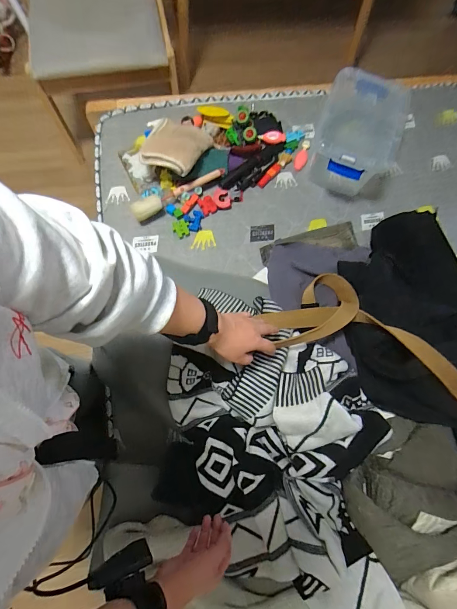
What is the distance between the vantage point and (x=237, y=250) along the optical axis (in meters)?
0.87

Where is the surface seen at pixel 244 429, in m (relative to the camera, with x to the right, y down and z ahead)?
(0.033, 0.255, 0.656)

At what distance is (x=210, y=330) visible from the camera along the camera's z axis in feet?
1.40

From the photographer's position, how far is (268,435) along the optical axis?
0.65m

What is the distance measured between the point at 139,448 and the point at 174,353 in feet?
0.91

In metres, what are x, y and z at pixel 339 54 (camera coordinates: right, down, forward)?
(0.539, -1.215, 1.566)

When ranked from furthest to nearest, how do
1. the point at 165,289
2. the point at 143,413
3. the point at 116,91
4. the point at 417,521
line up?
the point at 116,91, the point at 143,413, the point at 417,521, the point at 165,289

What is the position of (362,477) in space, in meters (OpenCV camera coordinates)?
(0.248, 0.319, 0.594)

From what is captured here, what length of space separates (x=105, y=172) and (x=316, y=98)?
66.8 cm

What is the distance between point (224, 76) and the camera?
68.26 inches

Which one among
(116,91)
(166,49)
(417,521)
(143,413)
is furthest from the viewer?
(116,91)

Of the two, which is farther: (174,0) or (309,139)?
(174,0)

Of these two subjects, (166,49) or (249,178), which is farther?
(166,49)

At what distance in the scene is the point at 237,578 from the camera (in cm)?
56.0

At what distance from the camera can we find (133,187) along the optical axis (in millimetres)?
920

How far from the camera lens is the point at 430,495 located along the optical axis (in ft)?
1.81

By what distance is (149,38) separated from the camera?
3.582 ft

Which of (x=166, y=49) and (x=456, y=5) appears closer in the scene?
(x=166, y=49)

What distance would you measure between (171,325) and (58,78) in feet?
4.11

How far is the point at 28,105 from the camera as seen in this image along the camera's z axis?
5.126 feet

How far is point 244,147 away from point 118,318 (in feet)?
2.48

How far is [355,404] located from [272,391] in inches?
6.40

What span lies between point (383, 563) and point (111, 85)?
61.36 inches
